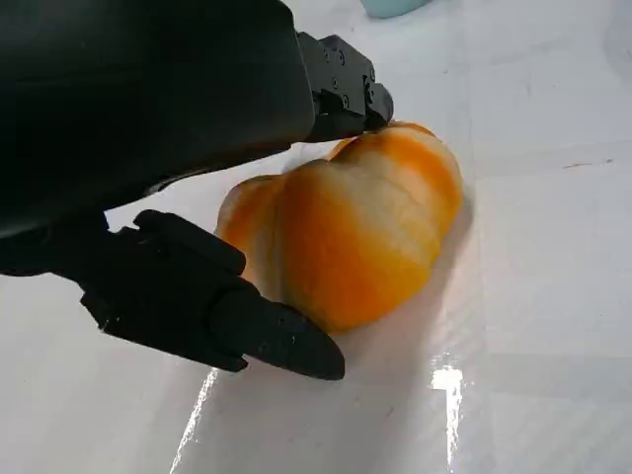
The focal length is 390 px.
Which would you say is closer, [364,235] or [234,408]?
[364,235]

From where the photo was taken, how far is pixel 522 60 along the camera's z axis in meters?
0.215

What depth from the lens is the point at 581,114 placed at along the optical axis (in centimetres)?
17.2

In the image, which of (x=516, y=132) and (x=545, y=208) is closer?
(x=545, y=208)

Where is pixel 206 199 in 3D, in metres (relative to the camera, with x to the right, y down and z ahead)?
(-0.074, -0.025, 0.253)

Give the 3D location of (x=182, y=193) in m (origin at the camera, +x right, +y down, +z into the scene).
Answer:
(-0.096, -0.032, 0.270)

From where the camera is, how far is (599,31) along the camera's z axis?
20.7 cm

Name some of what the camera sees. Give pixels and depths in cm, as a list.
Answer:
- bread (346, 238): 12.8 cm

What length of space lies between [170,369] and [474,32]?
274 millimetres

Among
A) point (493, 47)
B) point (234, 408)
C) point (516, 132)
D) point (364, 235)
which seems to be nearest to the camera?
point (364, 235)

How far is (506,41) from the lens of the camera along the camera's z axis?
0.770 feet

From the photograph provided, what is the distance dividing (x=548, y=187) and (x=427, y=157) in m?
0.052

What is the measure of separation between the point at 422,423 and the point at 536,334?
0.046 meters

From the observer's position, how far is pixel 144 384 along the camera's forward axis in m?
0.181

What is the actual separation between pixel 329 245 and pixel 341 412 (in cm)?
5.9

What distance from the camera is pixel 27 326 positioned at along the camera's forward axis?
0.250 meters

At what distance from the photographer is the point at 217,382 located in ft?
0.540

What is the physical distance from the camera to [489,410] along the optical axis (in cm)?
11.5
